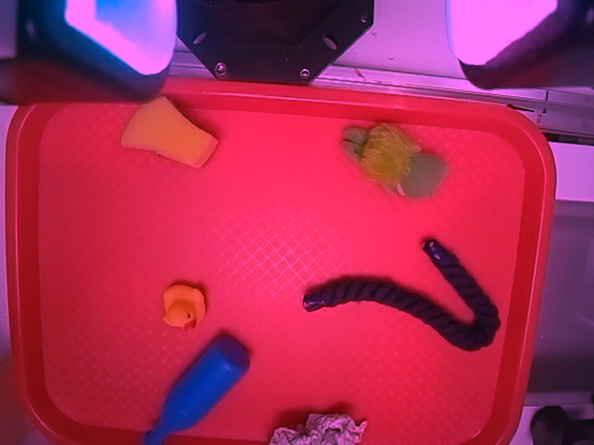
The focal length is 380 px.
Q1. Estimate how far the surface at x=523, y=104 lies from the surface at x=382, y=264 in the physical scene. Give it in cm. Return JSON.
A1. {"estimate_cm": 16.7}

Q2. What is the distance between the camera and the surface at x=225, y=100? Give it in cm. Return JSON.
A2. {"estimate_cm": 26.6}

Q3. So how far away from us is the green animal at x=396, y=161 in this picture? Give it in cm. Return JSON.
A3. {"estimate_cm": 24.9}

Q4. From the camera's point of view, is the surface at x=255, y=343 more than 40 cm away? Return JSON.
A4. {"estimate": false}

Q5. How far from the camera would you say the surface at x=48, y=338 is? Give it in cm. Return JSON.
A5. {"estimate_cm": 30.9}

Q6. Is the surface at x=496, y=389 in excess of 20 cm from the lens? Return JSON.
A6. {"estimate": true}

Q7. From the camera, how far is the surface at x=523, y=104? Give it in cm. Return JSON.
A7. {"estimate_cm": 26.8}

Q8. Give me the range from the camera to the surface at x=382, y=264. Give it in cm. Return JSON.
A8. {"estimate_cm": 28.9}

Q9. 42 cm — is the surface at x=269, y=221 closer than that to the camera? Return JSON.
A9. {"estimate": true}

